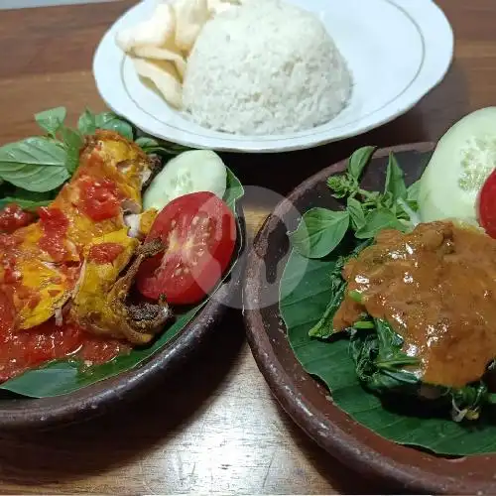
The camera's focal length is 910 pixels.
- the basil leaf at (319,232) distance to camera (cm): 44.2
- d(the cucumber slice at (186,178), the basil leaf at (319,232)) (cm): 8.4
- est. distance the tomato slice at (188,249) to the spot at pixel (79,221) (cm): 6.4
